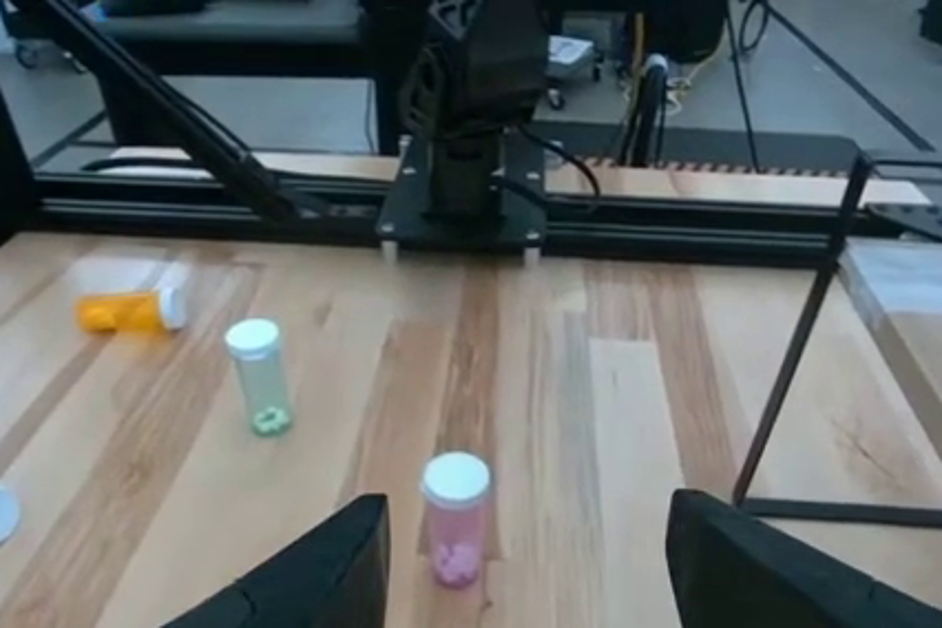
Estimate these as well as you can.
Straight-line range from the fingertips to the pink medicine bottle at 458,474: 18.0 cm.
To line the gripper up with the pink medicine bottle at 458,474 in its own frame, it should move 1.3 cm left and 7.3 cm down.
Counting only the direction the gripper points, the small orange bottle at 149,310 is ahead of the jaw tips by 35.4 cm.
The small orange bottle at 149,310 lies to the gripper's left.
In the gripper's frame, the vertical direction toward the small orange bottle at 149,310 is down.
